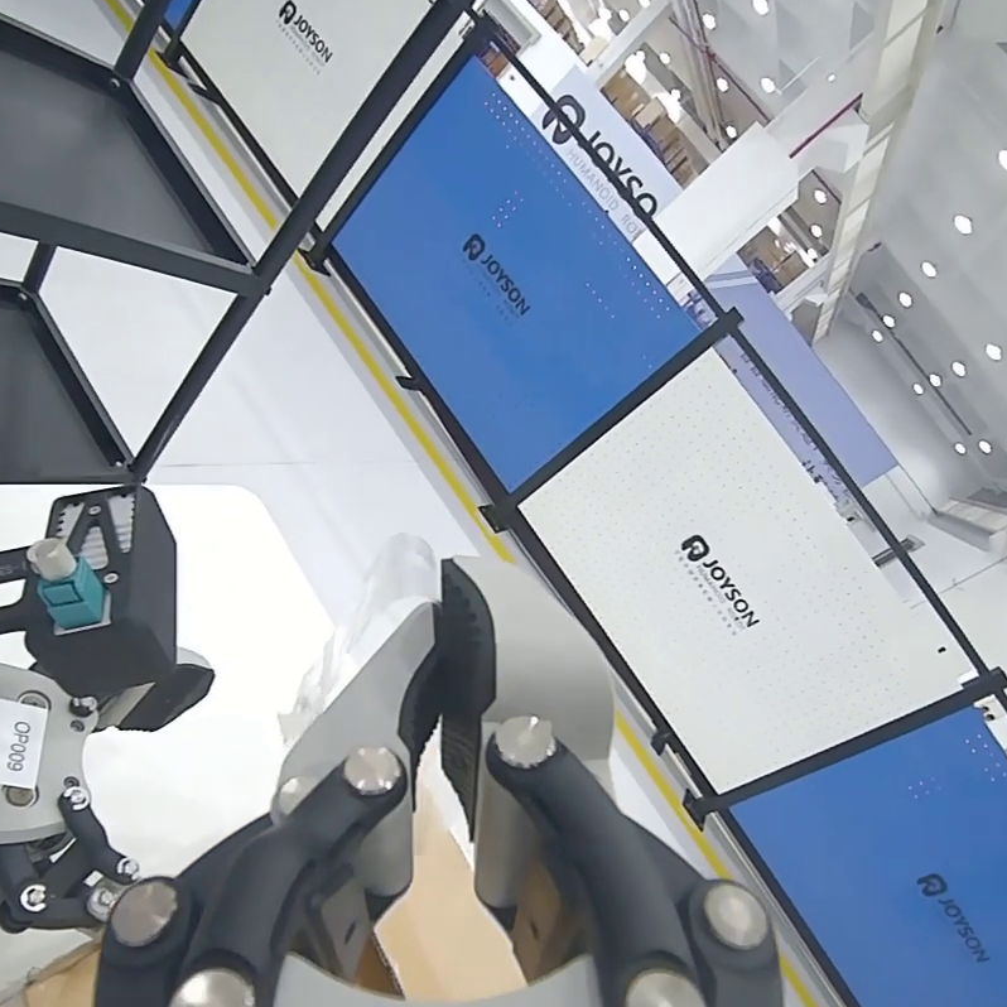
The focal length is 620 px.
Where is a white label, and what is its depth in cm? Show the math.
Pixel: (15, 727)
Opposite edges: (7, 784), (23, 703)
Size in the image = sqrt((23 - 7)**2 + (784 - 703)**2) = 83 px
Physical size ~ 3.1 cm
Depth = focal length * physical size / size in the image = 620 * 3.1 / 83 = 23.2 cm
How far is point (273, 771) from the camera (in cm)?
53.5
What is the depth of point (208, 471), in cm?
155.2
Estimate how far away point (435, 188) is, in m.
2.429
